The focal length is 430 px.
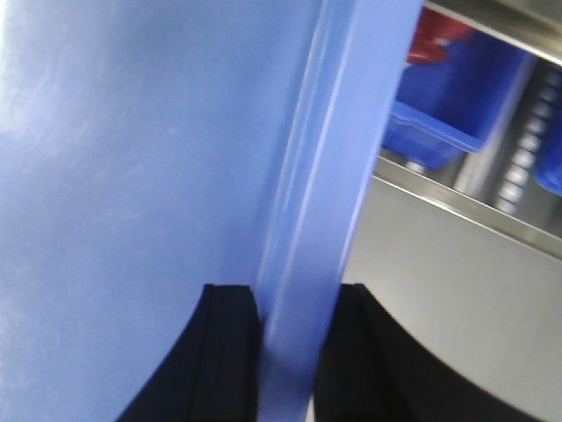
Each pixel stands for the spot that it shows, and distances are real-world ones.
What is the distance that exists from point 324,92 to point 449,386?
67 mm

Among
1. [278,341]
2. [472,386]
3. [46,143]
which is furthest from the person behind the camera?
[46,143]

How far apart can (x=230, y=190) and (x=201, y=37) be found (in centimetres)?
5.6

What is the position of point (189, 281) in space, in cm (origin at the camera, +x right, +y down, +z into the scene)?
(-3.3, 3.1, 16.0)

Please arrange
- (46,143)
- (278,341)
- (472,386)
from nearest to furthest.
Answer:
(472,386)
(278,341)
(46,143)

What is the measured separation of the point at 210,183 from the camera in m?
0.16

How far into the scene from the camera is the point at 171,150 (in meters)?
0.16

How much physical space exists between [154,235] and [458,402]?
0.391 ft

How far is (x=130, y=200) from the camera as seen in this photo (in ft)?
0.52

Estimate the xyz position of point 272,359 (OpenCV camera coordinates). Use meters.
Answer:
(-0.002, 0.037, 0.098)

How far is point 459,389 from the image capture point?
69 mm

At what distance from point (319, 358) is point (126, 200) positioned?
94 millimetres

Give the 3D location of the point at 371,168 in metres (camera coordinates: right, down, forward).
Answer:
(0.021, -0.007, 0.101)

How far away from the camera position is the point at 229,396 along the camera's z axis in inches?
2.86

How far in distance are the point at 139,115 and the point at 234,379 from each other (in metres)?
0.11

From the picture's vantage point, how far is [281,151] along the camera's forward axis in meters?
0.16

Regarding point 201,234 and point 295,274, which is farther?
point 201,234

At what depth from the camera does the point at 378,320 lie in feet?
0.30

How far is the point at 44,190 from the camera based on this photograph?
0.16 metres

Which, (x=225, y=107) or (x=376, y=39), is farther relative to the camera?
(x=225, y=107)

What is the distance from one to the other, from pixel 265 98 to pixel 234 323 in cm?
8.9

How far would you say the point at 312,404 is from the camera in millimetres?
105

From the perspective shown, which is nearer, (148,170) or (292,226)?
(292,226)
